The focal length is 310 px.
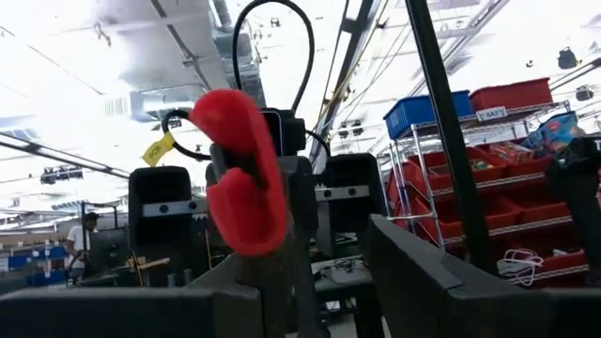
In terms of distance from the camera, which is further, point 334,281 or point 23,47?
point 23,47

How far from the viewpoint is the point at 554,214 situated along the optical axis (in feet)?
6.700

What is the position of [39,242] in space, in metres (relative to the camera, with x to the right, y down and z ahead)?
(-4.026, 1.085, 4.594)

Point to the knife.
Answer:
[242, 178]

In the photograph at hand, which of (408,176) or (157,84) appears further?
(157,84)

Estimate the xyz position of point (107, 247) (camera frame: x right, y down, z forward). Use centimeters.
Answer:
(-233.2, 90.1, 358.8)

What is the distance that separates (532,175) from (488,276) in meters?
2.565

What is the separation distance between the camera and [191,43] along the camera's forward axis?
3093 millimetres

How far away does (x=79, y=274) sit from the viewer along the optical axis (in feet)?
11.667

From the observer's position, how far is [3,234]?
4.579 metres

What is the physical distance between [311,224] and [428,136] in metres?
2.332

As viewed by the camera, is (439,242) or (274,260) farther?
(439,242)

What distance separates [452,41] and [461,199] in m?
3.482

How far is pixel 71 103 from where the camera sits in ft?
11.427

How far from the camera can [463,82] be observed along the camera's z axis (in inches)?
150.04

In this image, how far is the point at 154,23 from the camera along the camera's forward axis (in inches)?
108.75

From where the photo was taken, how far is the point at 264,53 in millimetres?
3372

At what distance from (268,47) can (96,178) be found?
10.921 feet
